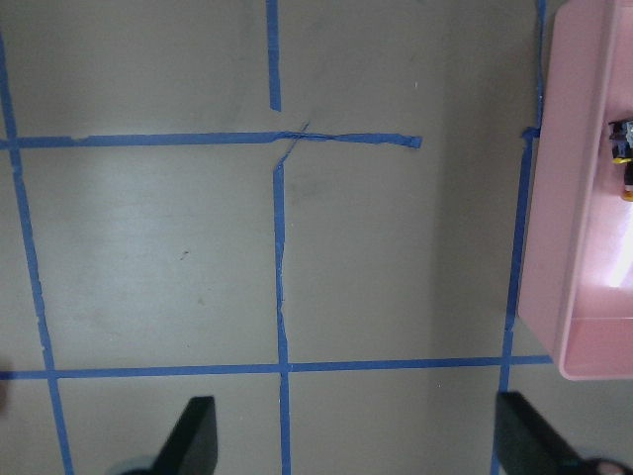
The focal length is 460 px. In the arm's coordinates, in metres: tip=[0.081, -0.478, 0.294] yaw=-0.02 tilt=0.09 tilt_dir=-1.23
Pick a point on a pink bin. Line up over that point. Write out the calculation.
Pink bin: at (581, 321)
Where the gripper would land: (323, 242)
Gap right in the image: about 0.267 m
Gap up in the image: about -0.092 m
Image right, in the arm's axes = (cos(yaw), sin(yaw)) = (cos(-0.02), sin(-0.02)) = (1.000, -0.020)
Image up, in the arm's axes = (-sin(yaw), cos(yaw)) = (0.020, 1.000)
Move = gap right * image right + gap up * image up = 0.267 * (1.000, -0.020) + (-0.092) * (0.020, 1.000) = (0.265, -0.097) m
New position = tip + move = (0.081, -0.478) + (0.265, -0.097) = (0.346, -0.575) m
Distance to move = sqrt(0.265^2 + (-0.097)^2) = 0.282 m
Lined up before the move (within 0.02 m)? 0.282 >= 0.02, so no
